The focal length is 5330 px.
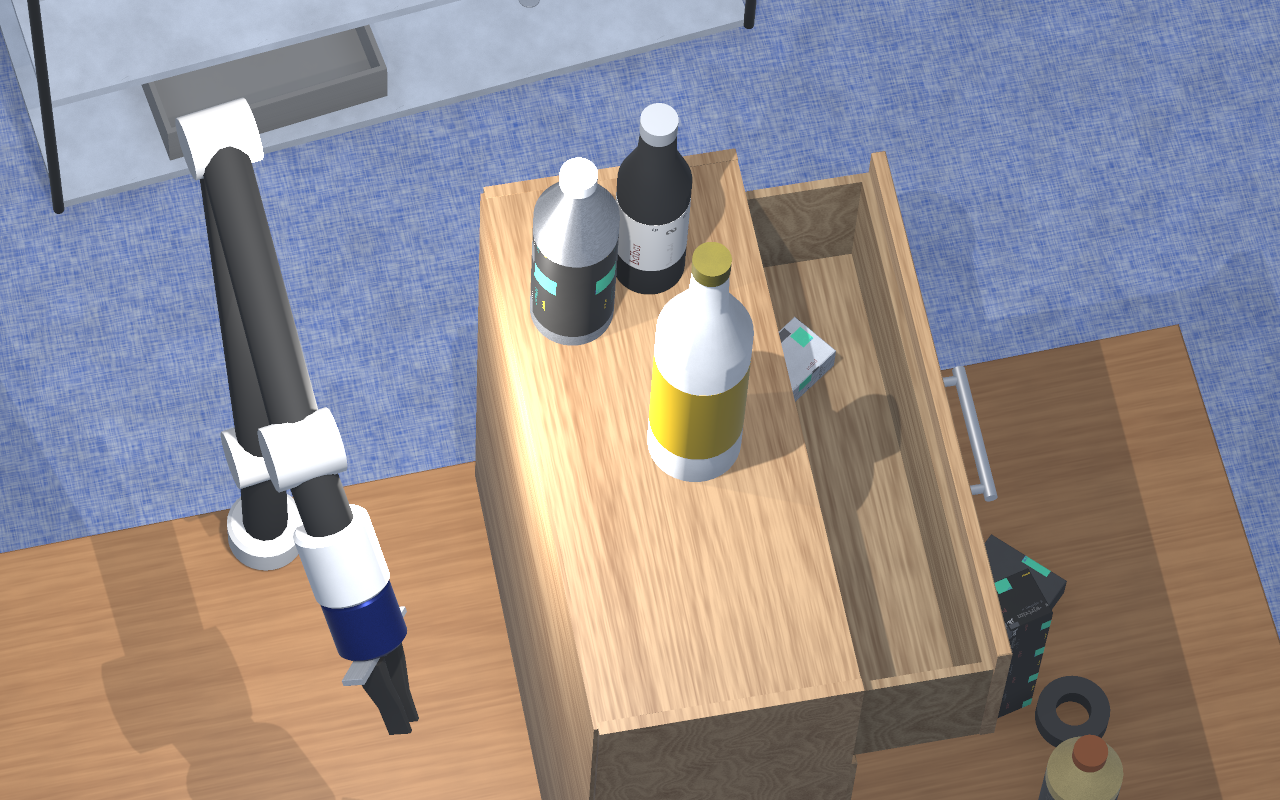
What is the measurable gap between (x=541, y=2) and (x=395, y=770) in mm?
1480

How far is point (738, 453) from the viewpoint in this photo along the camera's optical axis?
429.2 centimetres

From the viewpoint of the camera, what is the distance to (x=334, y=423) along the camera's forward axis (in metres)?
4.21

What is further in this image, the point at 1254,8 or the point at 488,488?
the point at 1254,8

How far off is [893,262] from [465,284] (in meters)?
1.46

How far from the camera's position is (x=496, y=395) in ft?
14.88

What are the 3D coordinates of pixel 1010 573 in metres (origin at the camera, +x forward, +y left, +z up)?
(4.803, -0.334, -0.156)

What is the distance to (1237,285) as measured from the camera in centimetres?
585.8

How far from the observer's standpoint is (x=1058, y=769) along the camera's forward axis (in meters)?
4.62

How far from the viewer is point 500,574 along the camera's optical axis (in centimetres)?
476.2

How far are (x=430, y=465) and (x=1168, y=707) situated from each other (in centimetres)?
119.2

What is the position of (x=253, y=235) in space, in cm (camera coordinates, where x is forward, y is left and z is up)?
(426.5, 30.9, 13.2)

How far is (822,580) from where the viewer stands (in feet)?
13.93

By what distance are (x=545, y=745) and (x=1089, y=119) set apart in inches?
62.79

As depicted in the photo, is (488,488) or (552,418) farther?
(488,488)

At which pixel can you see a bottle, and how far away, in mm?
(1082, 771), 4603 mm

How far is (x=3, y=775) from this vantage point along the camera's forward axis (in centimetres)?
470.5

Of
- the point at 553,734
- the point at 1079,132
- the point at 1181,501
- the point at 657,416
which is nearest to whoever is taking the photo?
the point at 657,416
